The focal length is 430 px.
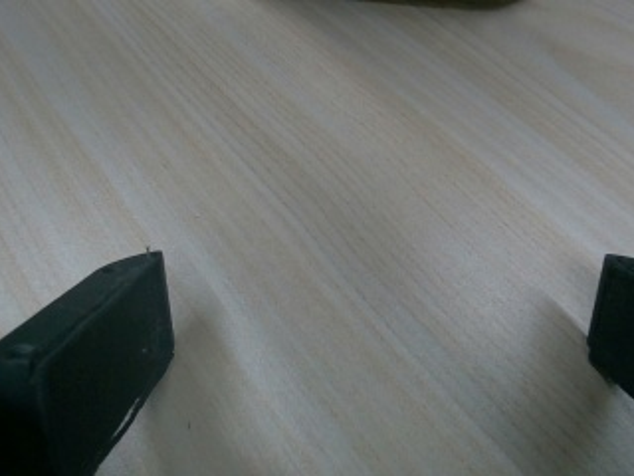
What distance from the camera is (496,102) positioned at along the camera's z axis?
12.7cm

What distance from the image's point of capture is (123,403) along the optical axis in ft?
0.225

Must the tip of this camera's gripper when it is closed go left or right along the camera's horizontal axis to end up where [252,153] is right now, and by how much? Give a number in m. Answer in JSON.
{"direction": "left", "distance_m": 0.033}

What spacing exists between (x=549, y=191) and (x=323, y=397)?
0.261 ft

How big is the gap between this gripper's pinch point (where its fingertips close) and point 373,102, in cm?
5.1

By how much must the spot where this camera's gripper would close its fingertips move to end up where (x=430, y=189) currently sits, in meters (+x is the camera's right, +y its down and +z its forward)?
(0.016, -0.019, 0.003)

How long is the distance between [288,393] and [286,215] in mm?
44

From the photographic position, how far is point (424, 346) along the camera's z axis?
0.096m

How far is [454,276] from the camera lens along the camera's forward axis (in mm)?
103

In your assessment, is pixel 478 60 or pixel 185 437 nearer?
pixel 185 437

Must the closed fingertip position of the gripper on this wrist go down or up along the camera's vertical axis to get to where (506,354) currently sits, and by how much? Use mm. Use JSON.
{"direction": "down", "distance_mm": 20}

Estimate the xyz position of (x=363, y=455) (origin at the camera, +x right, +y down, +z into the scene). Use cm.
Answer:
(1.0, 4.4, 8.7)

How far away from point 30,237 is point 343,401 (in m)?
0.090

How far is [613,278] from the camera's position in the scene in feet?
0.240

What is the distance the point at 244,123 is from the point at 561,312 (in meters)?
0.098

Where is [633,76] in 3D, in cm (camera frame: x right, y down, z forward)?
(10.0, -5.1, 12.9)

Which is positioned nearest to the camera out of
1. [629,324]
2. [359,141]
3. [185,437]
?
[629,324]

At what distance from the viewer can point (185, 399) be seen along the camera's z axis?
0.309ft

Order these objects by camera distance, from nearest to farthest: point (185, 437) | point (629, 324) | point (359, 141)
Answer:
point (629, 324) < point (185, 437) < point (359, 141)

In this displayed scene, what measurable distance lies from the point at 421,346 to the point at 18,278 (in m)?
0.099

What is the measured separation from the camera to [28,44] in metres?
0.148

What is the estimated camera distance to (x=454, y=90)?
130mm

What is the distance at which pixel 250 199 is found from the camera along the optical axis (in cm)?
11.6

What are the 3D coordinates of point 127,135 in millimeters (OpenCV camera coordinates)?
(-55, -30, 128)

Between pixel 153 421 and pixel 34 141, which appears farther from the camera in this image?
pixel 34 141

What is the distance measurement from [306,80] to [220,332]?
0.081 metres
